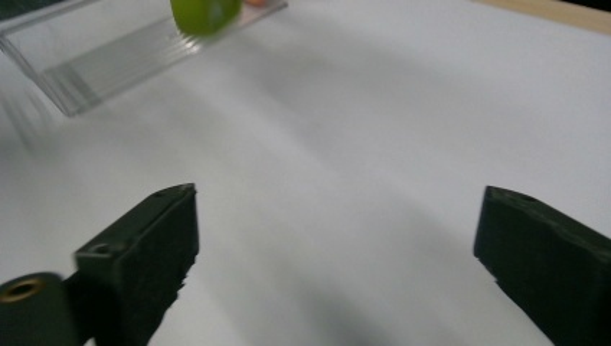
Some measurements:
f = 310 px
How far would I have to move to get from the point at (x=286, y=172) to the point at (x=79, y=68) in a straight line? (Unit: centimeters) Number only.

25.2

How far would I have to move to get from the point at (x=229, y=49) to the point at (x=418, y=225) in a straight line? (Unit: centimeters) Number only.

24.1

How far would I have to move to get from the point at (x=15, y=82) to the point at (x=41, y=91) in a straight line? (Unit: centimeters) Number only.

3.9

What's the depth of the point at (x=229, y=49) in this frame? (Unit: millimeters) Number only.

304

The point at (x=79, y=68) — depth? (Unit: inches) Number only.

12.0

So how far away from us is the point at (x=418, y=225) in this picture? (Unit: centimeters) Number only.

17.2

